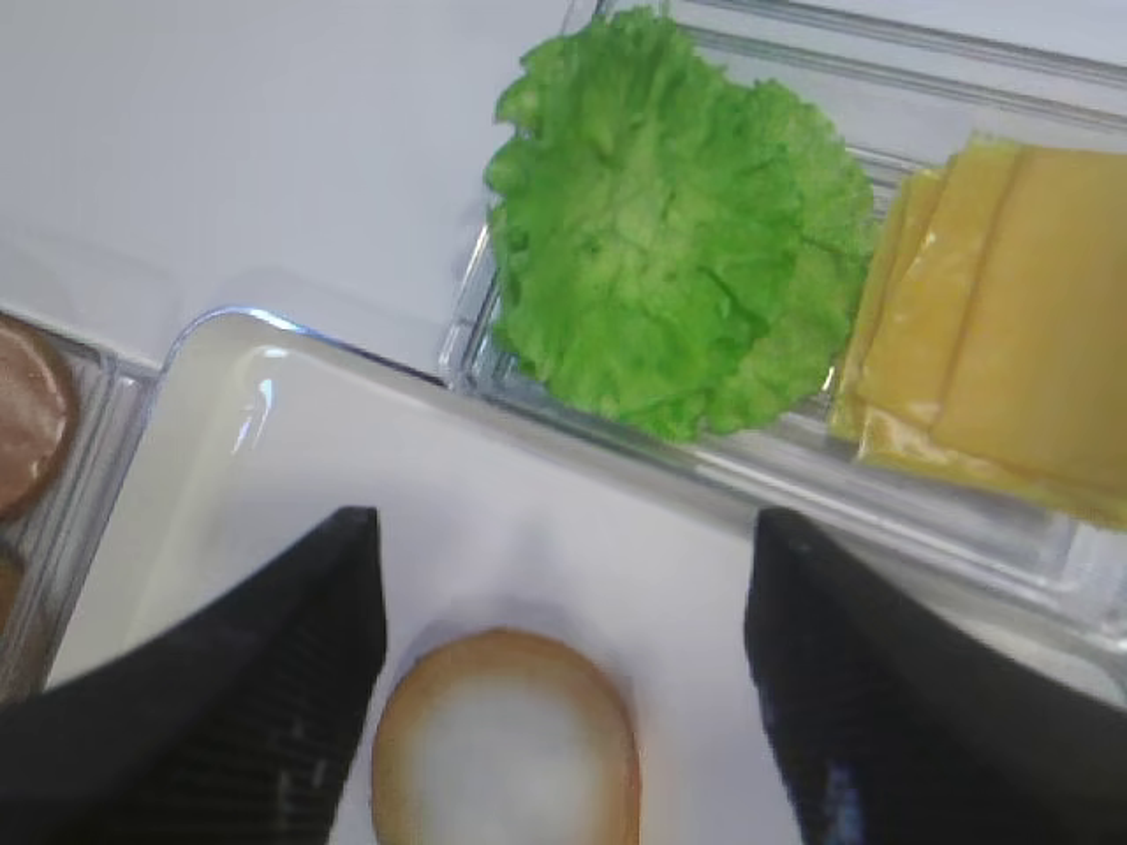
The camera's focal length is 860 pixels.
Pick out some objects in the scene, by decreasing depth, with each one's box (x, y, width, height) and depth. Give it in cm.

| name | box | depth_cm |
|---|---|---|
| clear plastic tray | [0, 327, 155, 374] | 36.3 |
| round bread slice | [0, 315, 79, 203] | 35.9 |
| round bread slice | [0, 544, 25, 92] | 35.4 |
| white tray | [51, 313, 748, 532] | 35.3 |
| round bread slice | [372, 628, 269, 217] | 28.8 |
| clear plastic tray | [442, 0, 685, 650] | 27.0 |
| green lettuce leaf | [486, 9, 315, 410] | 26.8 |
| yellow cheese slice | [829, 171, 115, 271] | 25.9 |
| yellow cheese slice | [858, 139, 163, 291] | 25.0 |
| yellow cheese slice | [858, 407, 269, 123] | 24.9 |
| yellow cheese slice | [933, 148, 194, 348] | 23.6 |

